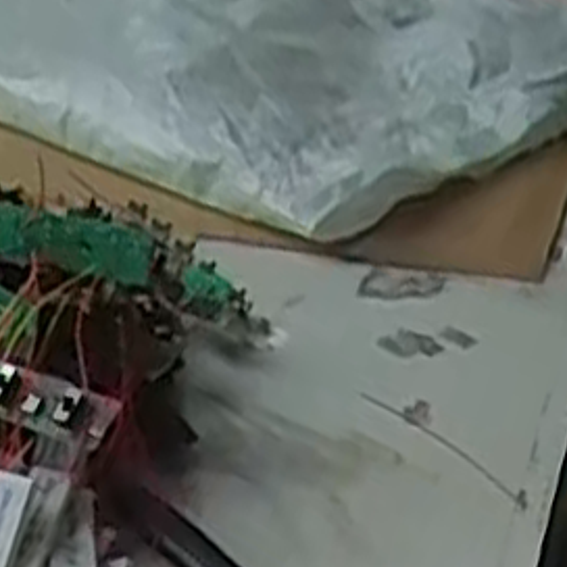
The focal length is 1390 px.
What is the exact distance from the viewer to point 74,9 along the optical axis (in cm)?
135.0

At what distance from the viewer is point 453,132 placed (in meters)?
1.11

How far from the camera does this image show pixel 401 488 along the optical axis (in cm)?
67.5

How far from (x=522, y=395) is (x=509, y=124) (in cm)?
41.9

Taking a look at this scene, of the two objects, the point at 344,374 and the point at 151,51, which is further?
the point at 151,51

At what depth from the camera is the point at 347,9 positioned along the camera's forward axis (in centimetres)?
141.1

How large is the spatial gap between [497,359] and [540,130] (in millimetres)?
386

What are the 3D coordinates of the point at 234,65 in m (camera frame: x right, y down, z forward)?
(-0.039, -0.175, 1.131)

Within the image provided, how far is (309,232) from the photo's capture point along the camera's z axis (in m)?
0.92

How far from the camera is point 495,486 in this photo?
67.9 cm

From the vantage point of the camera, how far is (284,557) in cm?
62.2

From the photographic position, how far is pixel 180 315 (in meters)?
0.78

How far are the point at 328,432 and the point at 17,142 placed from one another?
1.481ft

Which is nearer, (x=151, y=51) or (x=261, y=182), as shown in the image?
(x=261, y=182)

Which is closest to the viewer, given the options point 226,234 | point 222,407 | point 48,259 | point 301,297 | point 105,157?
point 48,259

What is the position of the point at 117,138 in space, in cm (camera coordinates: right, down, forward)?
(-12.4, -10.8, 104.8)

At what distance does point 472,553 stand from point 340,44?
2.494ft

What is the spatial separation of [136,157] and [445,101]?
0.922 ft

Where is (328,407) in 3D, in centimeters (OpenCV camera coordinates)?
(2.4, 6.7, 74.9)

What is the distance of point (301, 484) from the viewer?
2.256 ft

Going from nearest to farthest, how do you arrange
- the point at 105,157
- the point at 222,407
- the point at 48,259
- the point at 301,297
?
the point at 48,259, the point at 222,407, the point at 301,297, the point at 105,157

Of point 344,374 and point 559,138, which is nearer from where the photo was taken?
point 344,374

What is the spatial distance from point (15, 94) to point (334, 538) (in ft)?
1.97
